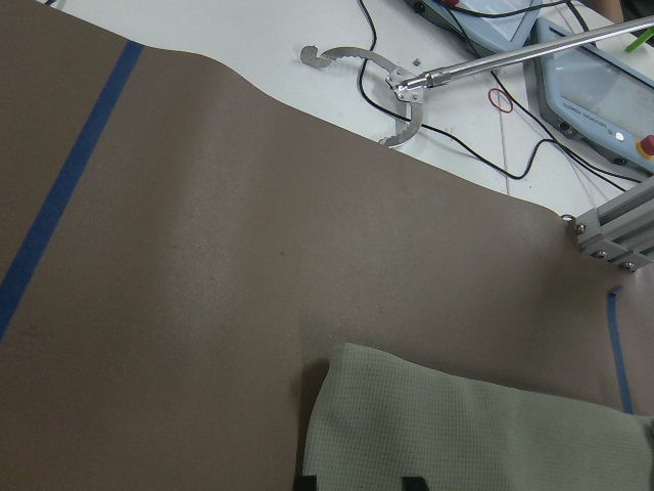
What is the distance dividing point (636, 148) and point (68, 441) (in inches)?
30.26

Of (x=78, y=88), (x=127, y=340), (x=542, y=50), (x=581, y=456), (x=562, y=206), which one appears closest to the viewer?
(x=127, y=340)

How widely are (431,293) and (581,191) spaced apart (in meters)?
0.43

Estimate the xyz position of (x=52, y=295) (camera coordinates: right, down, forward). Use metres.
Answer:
(-0.127, 0.022, 0.220)

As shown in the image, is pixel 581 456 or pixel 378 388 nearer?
pixel 378 388

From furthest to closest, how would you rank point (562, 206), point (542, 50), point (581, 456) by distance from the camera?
point (542, 50), point (562, 206), point (581, 456)

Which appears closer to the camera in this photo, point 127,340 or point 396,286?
point 127,340

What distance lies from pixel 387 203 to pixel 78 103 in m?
0.20

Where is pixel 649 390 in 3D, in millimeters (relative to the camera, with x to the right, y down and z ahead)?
(247, 109, 363)

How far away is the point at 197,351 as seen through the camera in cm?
23.6

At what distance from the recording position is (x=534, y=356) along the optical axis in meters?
0.33

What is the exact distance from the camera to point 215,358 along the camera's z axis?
23.8cm

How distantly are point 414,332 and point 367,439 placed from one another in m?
0.07

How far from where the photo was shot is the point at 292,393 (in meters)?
0.25

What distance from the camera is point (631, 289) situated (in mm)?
406

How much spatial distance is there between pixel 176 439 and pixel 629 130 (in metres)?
0.77

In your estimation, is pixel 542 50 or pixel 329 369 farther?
pixel 542 50

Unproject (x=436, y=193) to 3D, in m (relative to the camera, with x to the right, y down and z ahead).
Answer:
(0.082, -0.041, 0.358)

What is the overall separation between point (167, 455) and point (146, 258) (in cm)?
9.6

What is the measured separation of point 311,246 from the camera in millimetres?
291

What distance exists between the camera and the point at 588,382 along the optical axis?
1.115ft

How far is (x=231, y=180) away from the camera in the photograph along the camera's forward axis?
0.943 ft

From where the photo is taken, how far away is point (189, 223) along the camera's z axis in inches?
10.39
